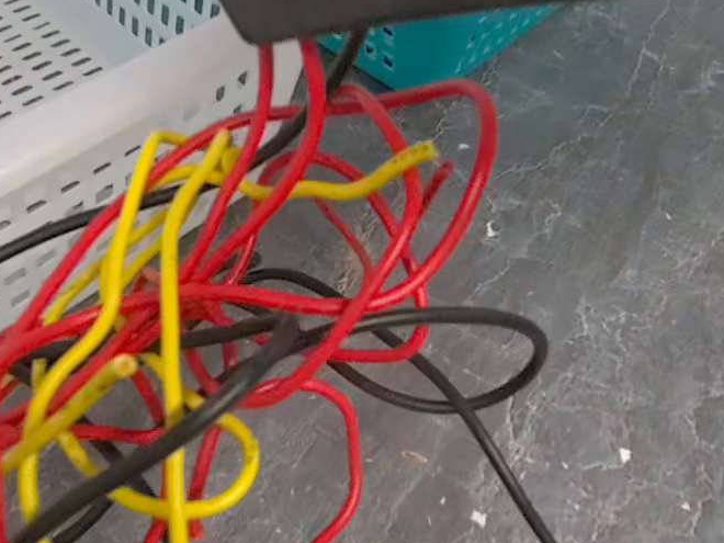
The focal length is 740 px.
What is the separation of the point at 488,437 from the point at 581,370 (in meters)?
0.044

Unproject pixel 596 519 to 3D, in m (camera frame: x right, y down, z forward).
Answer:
(0.068, 0.069, 0.231)

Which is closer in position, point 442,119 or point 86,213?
point 86,213

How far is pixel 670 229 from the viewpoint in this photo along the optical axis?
0.312 meters

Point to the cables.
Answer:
[114, 375]

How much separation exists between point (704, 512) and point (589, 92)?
196 millimetres

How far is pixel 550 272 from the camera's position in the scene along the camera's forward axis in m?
0.291

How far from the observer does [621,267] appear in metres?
0.297

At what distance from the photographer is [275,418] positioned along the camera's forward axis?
0.239m

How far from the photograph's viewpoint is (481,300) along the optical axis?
279 millimetres

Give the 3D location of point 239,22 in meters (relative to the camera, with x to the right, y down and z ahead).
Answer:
(-0.019, -0.034, 0.107)

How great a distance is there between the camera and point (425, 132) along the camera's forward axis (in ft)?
1.101

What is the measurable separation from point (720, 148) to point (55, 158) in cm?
29.4

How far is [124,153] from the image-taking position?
0.579 feet

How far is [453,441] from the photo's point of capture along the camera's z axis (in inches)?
9.49

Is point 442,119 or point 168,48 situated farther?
point 442,119
